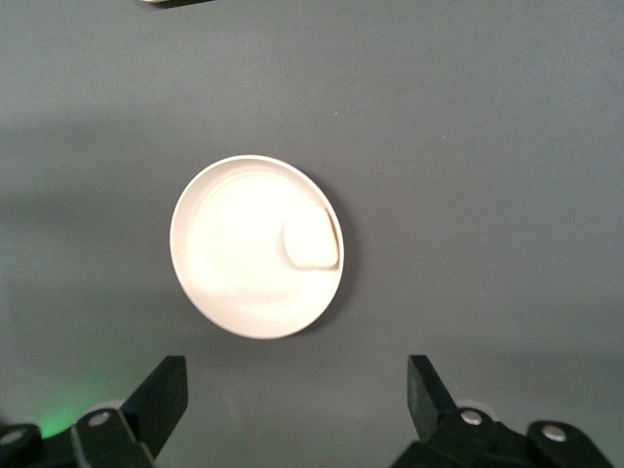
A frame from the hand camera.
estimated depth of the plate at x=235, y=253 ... 422 millimetres
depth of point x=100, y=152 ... 446 millimetres
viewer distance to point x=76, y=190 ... 463 millimetres
